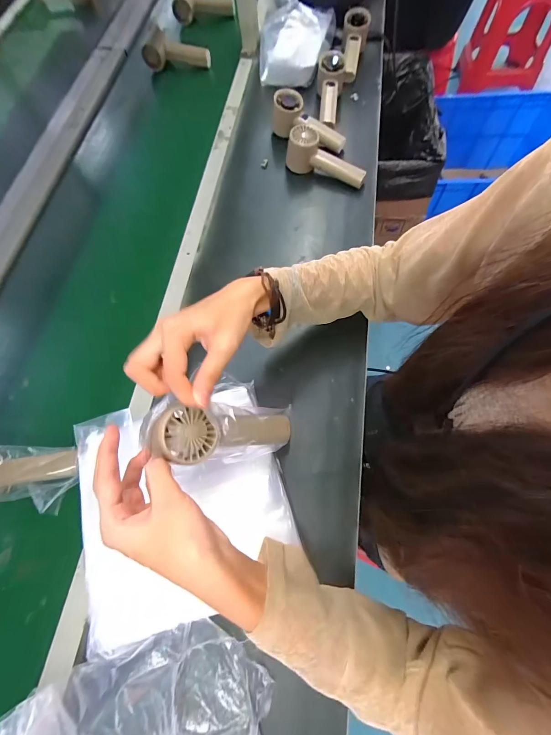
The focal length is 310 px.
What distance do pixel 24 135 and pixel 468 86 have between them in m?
2.039

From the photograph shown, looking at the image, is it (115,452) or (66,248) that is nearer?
(115,452)

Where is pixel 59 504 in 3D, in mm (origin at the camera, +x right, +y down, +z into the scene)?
(-282, 179, 409)

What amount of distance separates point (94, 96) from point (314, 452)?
892mm

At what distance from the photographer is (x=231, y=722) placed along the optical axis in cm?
33.3

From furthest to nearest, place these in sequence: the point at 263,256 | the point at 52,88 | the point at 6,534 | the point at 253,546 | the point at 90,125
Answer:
1. the point at 52,88
2. the point at 90,125
3. the point at 263,256
4. the point at 6,534
5. the point at 253,546

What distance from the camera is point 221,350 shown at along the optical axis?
27.0cm

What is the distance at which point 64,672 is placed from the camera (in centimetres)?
33.5

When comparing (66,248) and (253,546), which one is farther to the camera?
(66,248)

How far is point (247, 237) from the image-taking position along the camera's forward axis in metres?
0.537

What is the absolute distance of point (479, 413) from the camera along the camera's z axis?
0.808 ft

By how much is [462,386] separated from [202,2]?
108.7 cm

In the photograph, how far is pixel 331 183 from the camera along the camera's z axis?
60.9cm

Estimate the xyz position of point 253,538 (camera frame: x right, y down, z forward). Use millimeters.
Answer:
(-25, 197, 360)

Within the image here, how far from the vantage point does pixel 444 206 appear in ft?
3.769

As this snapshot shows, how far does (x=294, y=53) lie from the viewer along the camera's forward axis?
653 mm

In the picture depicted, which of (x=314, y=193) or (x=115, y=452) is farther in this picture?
(x=314, y=193)

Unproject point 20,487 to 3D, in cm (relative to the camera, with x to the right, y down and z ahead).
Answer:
(-32.8, 15.4, 40.2)

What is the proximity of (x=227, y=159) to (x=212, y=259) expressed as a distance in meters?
0.245

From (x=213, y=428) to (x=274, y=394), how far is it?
22.8 centimetres

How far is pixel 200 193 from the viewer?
591mm

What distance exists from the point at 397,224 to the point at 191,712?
1.137m

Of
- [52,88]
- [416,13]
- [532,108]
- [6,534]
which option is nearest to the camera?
[6,534]
